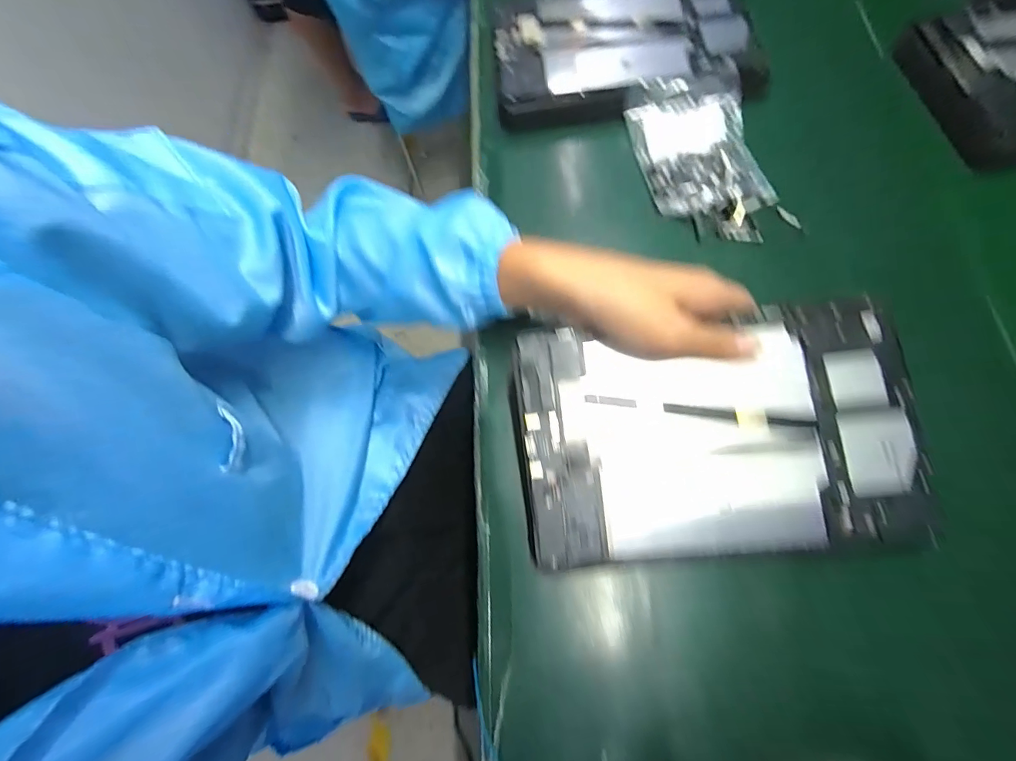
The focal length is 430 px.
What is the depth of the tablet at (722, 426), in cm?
27.4
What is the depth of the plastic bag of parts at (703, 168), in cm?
37.8
